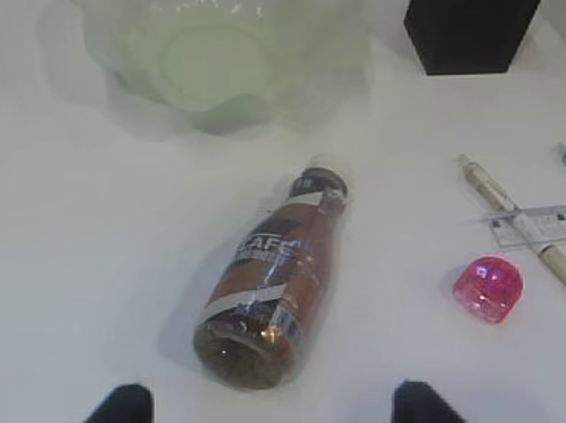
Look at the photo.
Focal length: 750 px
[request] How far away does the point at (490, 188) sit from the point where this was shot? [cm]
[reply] It's roughly 53.8 centimeters from the lens.
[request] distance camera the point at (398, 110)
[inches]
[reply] Maybe 23.2 inches.
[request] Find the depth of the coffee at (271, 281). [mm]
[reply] 400 millimeters.
